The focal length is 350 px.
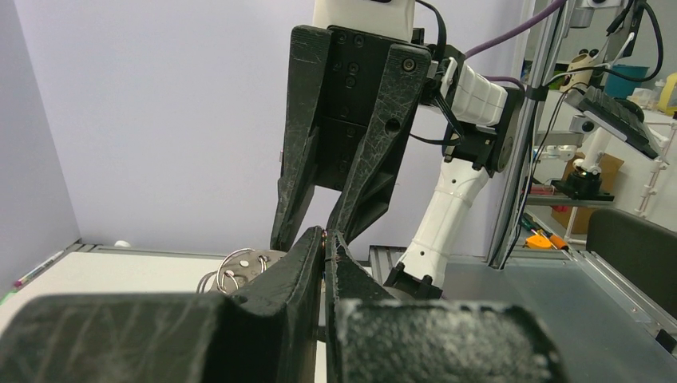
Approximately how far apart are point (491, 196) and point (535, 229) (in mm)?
355

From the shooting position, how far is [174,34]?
0.694 m

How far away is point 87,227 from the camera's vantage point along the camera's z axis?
874 millimetres

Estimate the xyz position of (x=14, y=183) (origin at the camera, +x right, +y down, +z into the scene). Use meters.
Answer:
(-0.659, -0.026, 0.700)

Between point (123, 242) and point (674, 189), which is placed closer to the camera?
point (123, 242)

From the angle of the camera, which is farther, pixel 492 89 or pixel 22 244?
pixel 22 244

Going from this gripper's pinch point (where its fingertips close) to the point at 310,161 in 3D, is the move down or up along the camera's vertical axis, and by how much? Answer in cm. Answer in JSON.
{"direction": "up", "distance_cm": 3.6}

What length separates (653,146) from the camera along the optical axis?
0.591m

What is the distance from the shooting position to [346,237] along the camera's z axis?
17.9 cm

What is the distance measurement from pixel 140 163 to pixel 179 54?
27.2 centimetres

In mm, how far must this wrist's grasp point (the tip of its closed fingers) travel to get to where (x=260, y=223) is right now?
721

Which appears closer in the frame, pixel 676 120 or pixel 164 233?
pixel 164 233

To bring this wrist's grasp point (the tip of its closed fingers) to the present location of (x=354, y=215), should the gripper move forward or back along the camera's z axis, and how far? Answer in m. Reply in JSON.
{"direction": "forward", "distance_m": 0.033}

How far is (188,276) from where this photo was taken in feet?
2.424

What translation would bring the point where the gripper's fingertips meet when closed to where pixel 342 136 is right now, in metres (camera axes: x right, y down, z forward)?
(0.009, -0.054, 0.065)

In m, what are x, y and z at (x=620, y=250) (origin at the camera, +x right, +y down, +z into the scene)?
(0.862, 0.165, 1.035)

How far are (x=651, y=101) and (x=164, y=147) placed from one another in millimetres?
2971

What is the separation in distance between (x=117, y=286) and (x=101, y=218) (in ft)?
0.819

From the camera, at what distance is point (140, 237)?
0.876 m

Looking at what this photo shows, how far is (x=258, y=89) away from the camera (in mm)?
728

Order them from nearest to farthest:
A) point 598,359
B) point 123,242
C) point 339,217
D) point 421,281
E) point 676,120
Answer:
point 339,217 → point 421,281 → point 598,359 → point 123,242 → point 676,120

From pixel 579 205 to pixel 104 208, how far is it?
1.511 meters

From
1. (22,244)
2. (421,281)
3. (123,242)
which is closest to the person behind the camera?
(421,281)

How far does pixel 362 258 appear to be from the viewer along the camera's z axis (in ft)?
2.874

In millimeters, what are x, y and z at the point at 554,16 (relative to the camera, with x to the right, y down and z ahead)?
(392, -322, 614)

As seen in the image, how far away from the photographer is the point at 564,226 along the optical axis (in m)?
2.611

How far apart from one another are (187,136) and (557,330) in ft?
2.794
